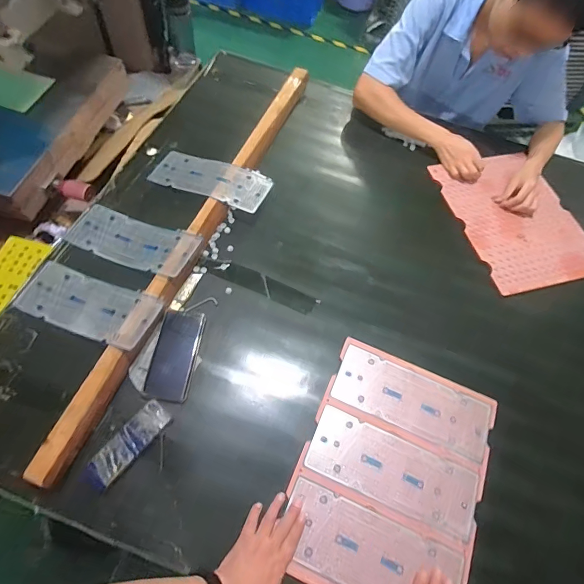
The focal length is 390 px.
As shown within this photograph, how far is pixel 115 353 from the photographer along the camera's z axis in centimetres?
64.3

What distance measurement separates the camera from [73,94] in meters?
0.946

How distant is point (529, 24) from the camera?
776mm

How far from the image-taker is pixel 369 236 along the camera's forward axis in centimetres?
83.2

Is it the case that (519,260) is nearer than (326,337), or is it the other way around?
(326,337)

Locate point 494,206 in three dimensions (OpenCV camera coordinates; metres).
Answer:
(0.479, -0.202, 0.914)

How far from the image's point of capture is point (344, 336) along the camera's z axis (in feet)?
2.413

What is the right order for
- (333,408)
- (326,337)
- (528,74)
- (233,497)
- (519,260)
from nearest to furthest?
(233,497), (333,408), (326,337), (519,260), (528,74)

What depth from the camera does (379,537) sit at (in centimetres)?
58.1

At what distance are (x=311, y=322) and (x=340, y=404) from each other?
0.541ft

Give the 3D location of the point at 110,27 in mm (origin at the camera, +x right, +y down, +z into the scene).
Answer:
(-514, -750, 1095)

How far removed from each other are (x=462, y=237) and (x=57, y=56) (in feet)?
3.290

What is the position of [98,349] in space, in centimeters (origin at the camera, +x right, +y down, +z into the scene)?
(-32.8, 9.7, 65.5)

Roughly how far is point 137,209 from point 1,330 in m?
0.340

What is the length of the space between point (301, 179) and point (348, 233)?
188 millimetres

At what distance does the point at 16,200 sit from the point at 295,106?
2.294 ft

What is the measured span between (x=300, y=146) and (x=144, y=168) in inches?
14.83

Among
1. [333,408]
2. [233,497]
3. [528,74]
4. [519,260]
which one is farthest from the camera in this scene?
[528,74]

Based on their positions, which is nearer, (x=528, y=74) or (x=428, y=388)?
(x=428, y=388)

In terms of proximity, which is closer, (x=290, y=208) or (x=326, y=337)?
(x=326, y=337)

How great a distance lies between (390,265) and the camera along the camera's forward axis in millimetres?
801

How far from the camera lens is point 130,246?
2.555 ft

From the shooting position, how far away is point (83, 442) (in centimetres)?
60.8
